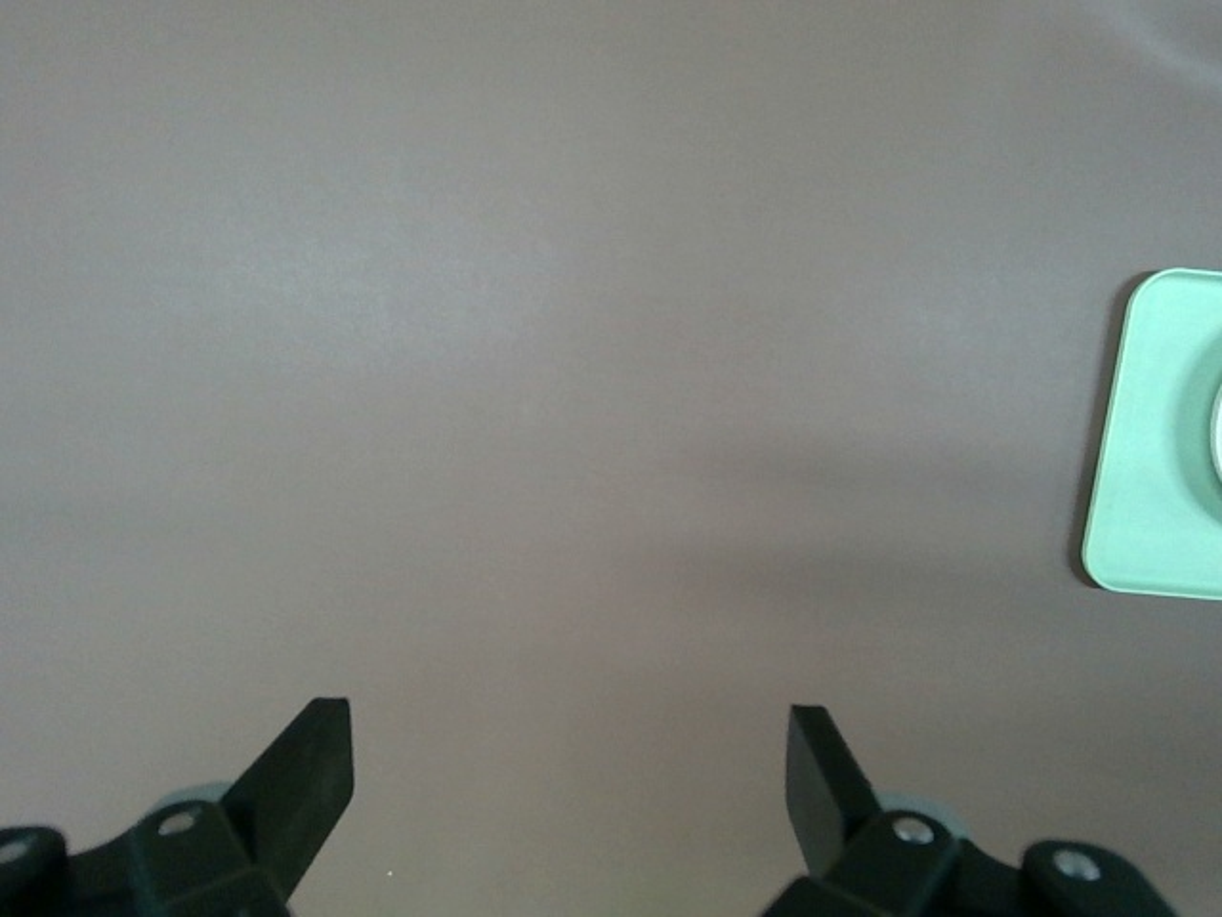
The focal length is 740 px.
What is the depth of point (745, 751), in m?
0.640
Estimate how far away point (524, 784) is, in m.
0.642
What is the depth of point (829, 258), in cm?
58.6
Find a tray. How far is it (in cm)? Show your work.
Location: (1146, 442)
Endpoints: (1150, 276), (1150, 595)
Size in pixels = 595 - 276 = 319 px
Real size ~ 26.5 cm
Distance from the camera = focal length * real size / size in pixels = 740 * 26.5 / 319 = 61.5 cm
